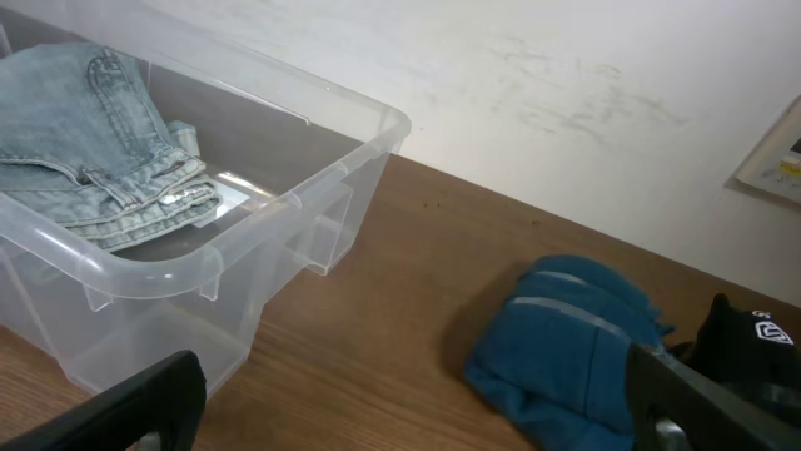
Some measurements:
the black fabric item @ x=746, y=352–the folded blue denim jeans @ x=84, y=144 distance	54.2 cm
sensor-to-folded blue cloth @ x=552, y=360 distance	27.2 cm
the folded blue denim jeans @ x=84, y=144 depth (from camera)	34.1 cm
